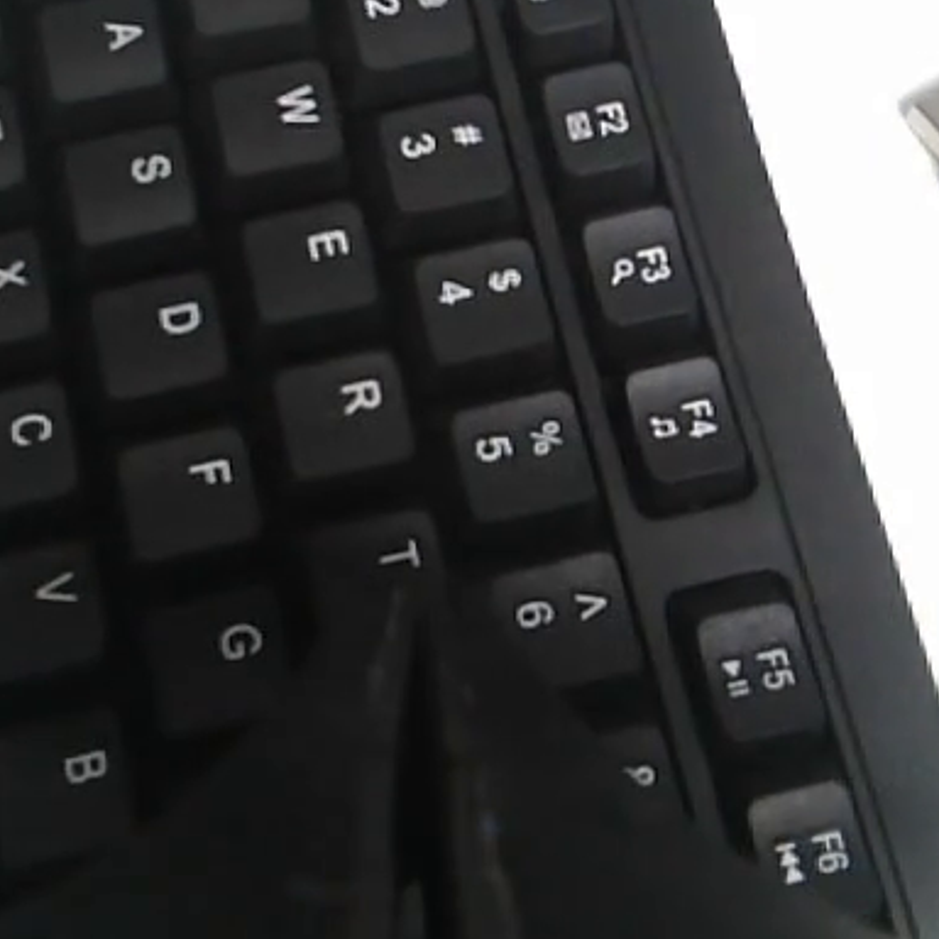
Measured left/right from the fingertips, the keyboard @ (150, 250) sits 3.1 cm left.
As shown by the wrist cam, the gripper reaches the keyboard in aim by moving up.
